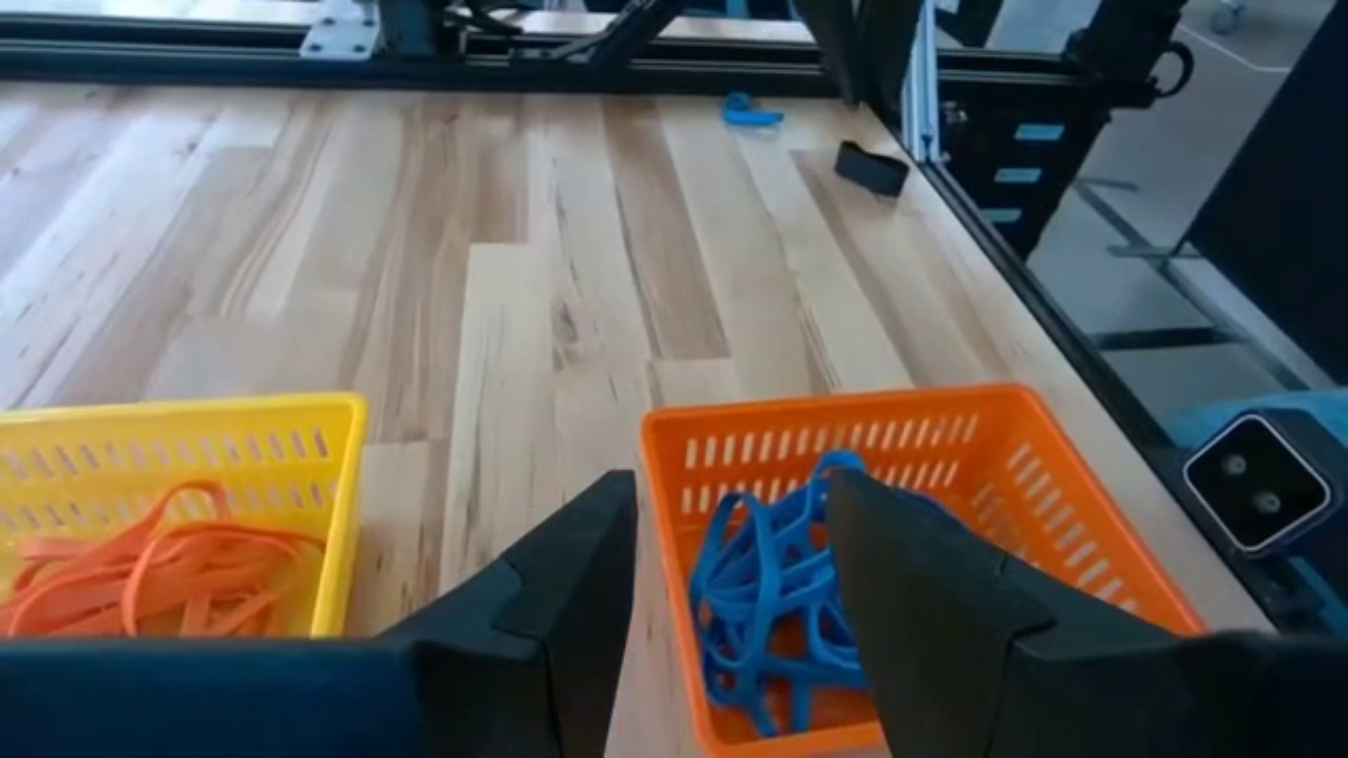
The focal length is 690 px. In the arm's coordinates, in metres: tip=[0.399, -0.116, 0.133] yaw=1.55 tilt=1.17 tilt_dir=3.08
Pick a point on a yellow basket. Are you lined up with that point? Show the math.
Yellow basket: pixel (91, 460)
Spot straight below the gripper: (692, 710)
Error right in the picture ~ -0.195 m
Error up in the picture ~ 0.077 m
Picture right, in the arm's axes = (cos(yaw), sin(yaw)) = (cos(1.55), sin(1.55)) = (0.021, 1.000)
Picture up, in the arm's axes = (-sin(yaw), cos(yaw)) = (-1.000, 0.021)
Move = error right * picture right + error up * picture up = -0.195 * (0.021, 1.000) + 0.077 * (-1.000, 0.021) = (-0.081, -0.193) m
Target = tip + move = (0.399, -0.116) + (-0.081, -0.193) = (0.318, -0.309) m
Length of the move = sqrt((-0.081)**2 + (-0.193)**2) = 0.209 m
Lined up (within 0.02 m)? 0.209 >= 0.02, so no
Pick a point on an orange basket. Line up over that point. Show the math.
Orange basket: pixel (965, 443)
Spot straight below the gripper: (692, 710)
Error right in the picture ~ 0.112 m
Error up in the picture ~ 0.113 m
Picture right, in the arm's axes = (cos(yaw), sin(yaw)) = (cos(1.55), sin(1.55)) = (0.021, 1.000)
Picture up, in the arm's axes = (-sin(yaw), cos(yaw)) = (-1.000, 0.021)
Move = error right * picture right + error up * picture up = 0.112 * (0.021, 1.000) + 0.113 * (-1.000, 0.021) = (-0.111, 0.114) m
Target = tip + move = (0.399, -0.116) + (-0.111, 0.114) = (0.288, -0.002) m
Length of the move = sqrt((-0.111)**2 + 0.114**2) = 0.159 m
Lined up already (within 0.02 m)? 0.159 >= 0.02, so no
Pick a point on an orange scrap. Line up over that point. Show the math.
Orange scrap: pixel (199, 575)
Spot straight below the gripper: (692, 710)
Error right in the picture ~ -0.156 m
Error up in the picture ~ 0.050 m
Picture right, in the arm's axes = (cos(yaw), sin(yaw)) = (cos(1.55), sin(1.55)) = (0.021, 1.000)
Picture up, in the arm's axes = (-sin(yaw), cos(yaw)) = (-1.000, 0.021)
Move = error right * picture right + error up * picture up = -0.156 * (0.021, 1.000) + 0.050 * (-1.000, 0.021) = (-0.053, -0.155) m
Target = tip + move = (0.399, -0.116) + (-0.053, -0.155) = (0.346, -0.271) m
Length of the move = sqrt((-0.053)**2 + (-0.155)**2) = 0.164 m
Lined up already (within 0.02 m)? 0.164 >= 0.02, so no
